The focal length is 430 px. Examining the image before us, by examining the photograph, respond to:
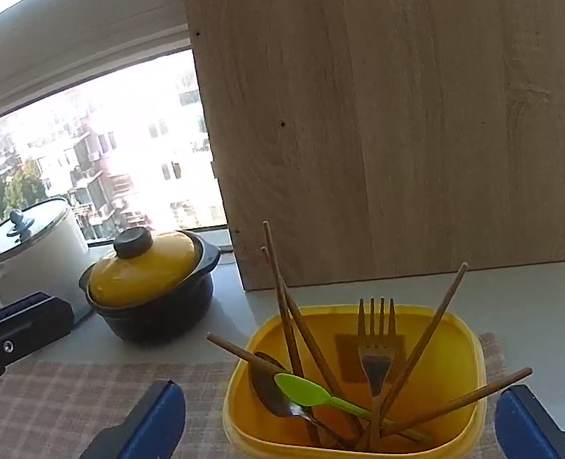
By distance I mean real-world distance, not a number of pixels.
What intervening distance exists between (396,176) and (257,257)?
19.8 cm

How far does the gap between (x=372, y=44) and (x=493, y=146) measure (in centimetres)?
17.7

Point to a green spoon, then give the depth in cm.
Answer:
[309, 392], 23.2 cm

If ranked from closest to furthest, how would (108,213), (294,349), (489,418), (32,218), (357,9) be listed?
(294,349), (489,418), (357,9), (32,218), (108,213)

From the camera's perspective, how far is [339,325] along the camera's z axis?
284mm

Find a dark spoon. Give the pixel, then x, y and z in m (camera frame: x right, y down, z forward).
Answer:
[272,385], at (-0.008, 0.094, 0.248)

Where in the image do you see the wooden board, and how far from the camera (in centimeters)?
(417, 108), 43.5 centimeters

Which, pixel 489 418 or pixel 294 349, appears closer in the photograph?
pixel 294 349

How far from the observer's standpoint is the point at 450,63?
0.409 meters

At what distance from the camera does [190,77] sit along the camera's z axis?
569mm

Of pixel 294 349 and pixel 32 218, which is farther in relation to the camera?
pixel 32 218

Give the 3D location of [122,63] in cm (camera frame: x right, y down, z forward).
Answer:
(-22.6, -23.1, 53.5)

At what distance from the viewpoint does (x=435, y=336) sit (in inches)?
10.23

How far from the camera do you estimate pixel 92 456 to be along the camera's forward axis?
0.248 feet

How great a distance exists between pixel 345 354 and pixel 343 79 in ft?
0.948

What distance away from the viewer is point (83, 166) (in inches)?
25.94

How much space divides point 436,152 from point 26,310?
42.0 cm

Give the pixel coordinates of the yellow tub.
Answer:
[358,450]

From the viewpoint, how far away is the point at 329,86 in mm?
443

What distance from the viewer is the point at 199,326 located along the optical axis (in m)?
0.515

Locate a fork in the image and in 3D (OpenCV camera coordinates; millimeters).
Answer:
(377, 338), at (62, 72, 272)

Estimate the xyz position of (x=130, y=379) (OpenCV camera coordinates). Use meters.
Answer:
(-0.179, 0.168, 0.451)
